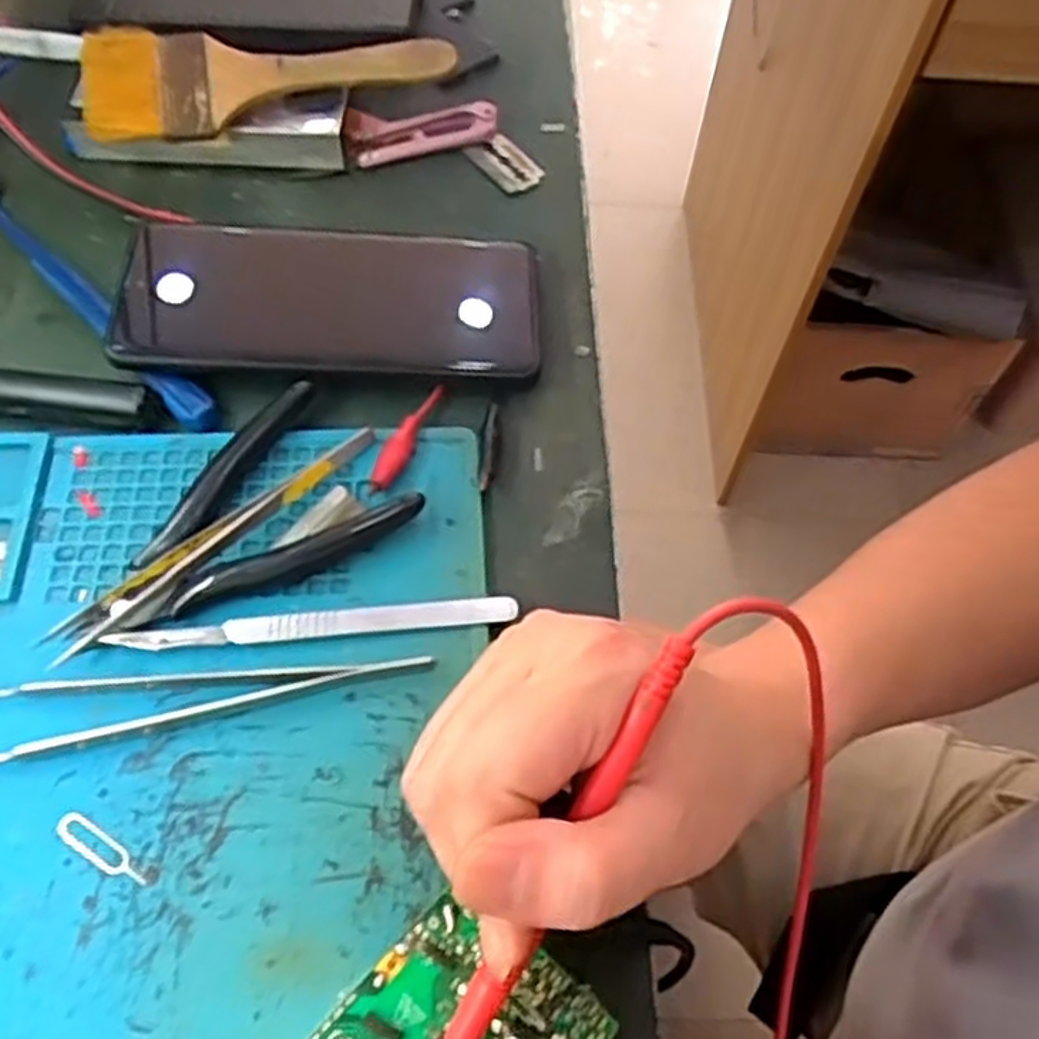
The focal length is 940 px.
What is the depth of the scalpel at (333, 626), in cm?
31.7
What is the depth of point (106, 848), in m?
0.278
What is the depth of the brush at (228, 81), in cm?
42.5
